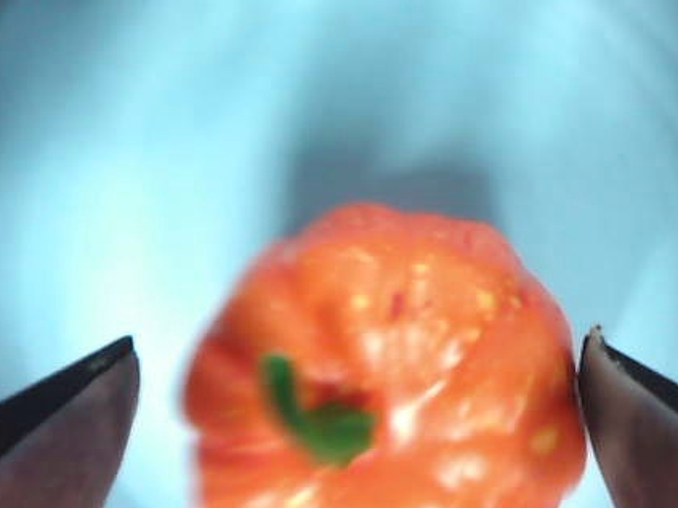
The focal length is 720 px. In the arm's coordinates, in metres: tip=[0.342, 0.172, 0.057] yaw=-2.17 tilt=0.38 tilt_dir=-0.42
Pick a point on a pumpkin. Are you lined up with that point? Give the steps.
Pumpkin: at (388, 411)
Going straight down, the gripper lands at: (360, 355)
Error right in the image ≈ 0.005 m
Error up in the image ≈ -0.007 m
Image right, in the arm's axes = (cos(yaw), sin(yaw)) = (cos(-2.17), sin(-2.17)) = (-0.564, -0.826)
Image up, in the arm's axes = (-sin(yaw), cos(yaw)) = (0.826, -0.564)
Move = error right × image right + error up × image up = 0.005 × (-0.564, -0.826) + (-0.007) × (0.826, -0.564) = (-0.009, 0.000) m
Target = tip + move = (0.342, 0.172) + (-0.009, 0.000) = (0.333, 0.172) m
Distance to move = √((-0.009)² + 0.000²) = 0.009 m
Lined up (within 0.02 m)? 0.009 < 0.02, so yes
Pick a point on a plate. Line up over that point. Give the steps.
Plate: at (364, 76)
Going straight down, the gripper lands at: (360, 355)
Error right in the image ≈ -0.002 m
Error up in the image ≈ 0.060 m
Image right, in the arm's axes = (cos(yaw), sin(yaw)) = (cos(-2.17), sin(-2.17)) = (-0.564, -0.826)
Image up, in the arm's axes = (-sin(yaw), cos(yaw)) = (0.826, -0.564)
Move = error right × image right + error up × image up = -0.002 × (-0.564, -0.826) + 0.060 × (0.826, -0.564) = (0.051, -0.032) m
Target = tip + move = (0.342, 0.172) + (0.051, -0.032) = (0.393, 0.140) m
Distance to move = √(0.051² + (-0.032)²) = 0.060 m
Lined up before moving (within 0.02 m)? 0.060 ≥ 0.02, so no
